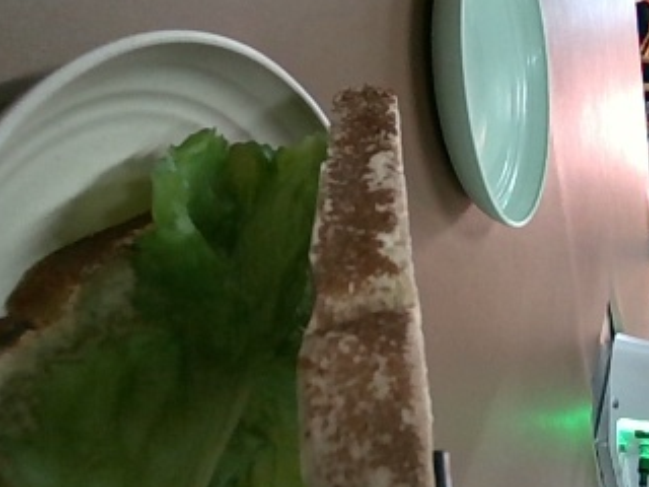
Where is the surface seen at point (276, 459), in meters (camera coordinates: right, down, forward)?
(-0.012, 0.057, 0.216)

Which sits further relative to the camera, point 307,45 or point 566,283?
point 566,283

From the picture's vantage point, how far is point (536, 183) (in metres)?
0.560

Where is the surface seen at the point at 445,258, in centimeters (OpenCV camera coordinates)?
(7.1, 0.9, 45.5)

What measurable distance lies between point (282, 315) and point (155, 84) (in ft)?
0.239

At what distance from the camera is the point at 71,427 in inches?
7.53

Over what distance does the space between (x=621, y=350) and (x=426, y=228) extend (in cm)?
56.8

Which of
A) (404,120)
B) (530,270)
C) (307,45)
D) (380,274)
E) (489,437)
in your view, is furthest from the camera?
(530,270)

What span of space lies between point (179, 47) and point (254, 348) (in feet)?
0.272

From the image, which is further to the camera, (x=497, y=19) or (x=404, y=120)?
(x=497, y=19)

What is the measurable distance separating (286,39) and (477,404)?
0.938ft

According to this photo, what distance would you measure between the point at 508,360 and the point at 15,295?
42.7cm

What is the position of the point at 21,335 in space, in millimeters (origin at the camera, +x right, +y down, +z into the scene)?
(-65, 20, 184)

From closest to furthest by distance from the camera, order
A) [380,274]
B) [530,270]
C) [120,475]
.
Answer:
[380,274], [120,475], [530,270]

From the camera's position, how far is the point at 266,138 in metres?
0.268

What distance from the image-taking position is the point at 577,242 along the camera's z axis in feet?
2.621

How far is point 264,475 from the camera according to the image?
217 mm

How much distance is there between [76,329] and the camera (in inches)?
7.65

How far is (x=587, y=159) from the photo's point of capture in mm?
878

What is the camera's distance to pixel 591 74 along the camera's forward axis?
0.912 m

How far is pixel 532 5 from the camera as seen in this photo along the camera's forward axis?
1.866 ft

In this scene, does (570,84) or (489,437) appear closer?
(489,437)

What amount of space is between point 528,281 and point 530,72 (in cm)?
16.7
